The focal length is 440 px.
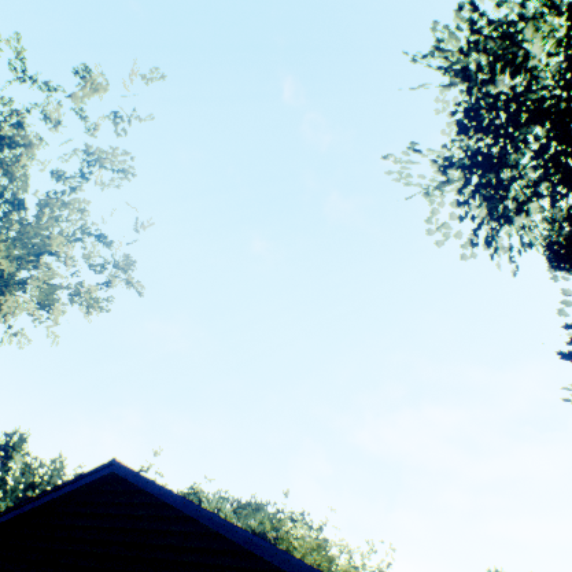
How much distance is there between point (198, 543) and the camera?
720 cm

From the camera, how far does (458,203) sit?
45.7ft

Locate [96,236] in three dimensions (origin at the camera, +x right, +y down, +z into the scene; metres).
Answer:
(-8.15, -2.10, 17.74)

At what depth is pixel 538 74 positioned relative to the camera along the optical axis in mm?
16293

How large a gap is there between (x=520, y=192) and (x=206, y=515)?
1345cm

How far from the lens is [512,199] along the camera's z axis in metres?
14.0

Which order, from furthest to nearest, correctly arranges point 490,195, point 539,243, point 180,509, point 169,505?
point 539,243, point 490,195, point 169,505, point 180,509

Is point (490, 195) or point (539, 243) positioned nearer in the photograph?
point (490, 195)

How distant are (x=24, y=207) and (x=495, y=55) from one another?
15.2 m

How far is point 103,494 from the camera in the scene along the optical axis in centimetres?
873

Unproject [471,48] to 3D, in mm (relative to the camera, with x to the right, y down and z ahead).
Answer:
(6534, -8633, 16951)

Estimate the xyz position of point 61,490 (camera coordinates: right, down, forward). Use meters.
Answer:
(-4.72, 4.25, 8.60)

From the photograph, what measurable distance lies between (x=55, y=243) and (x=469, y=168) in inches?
514

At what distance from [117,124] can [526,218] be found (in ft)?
42.2

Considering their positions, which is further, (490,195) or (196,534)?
(490,195)

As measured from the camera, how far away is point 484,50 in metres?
13.7

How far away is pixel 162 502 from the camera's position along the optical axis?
26.3ft

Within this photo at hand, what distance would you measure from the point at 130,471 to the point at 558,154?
518 inches

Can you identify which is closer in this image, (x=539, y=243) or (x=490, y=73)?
(x=490, y=73)

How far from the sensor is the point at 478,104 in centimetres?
1325

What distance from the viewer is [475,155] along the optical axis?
1521cm

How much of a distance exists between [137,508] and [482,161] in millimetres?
14125

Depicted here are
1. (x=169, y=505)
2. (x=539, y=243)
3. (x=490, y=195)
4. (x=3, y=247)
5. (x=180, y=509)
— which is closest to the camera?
(x=180, y=509)
